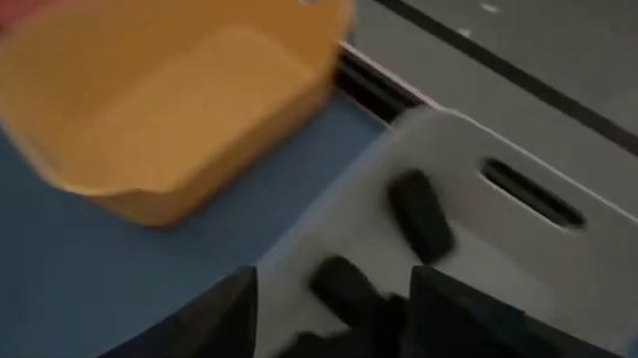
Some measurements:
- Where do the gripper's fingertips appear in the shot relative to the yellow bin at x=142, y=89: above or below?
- The gripper's fingertips appear below the yellow bin at x=142, y=89 in the shot.
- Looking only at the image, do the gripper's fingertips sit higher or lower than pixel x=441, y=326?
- In the image, the gripper's fingertips appear higher than pixel x=441, y=326.
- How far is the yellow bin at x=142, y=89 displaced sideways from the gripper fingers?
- My estimate is 13.8 centimetres to the left.
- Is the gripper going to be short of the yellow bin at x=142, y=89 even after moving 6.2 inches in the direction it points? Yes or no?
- yes
